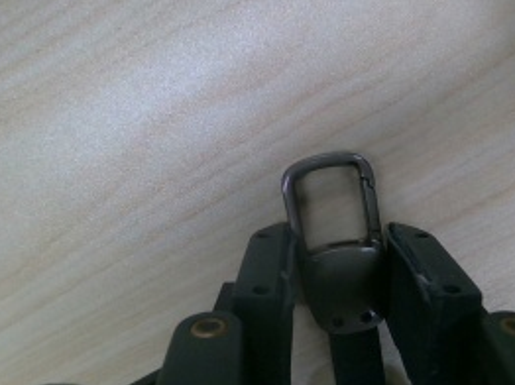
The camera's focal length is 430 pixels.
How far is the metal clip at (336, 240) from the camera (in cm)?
9.8
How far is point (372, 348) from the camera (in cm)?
9.1
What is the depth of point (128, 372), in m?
0.118
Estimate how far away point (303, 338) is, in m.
0.115
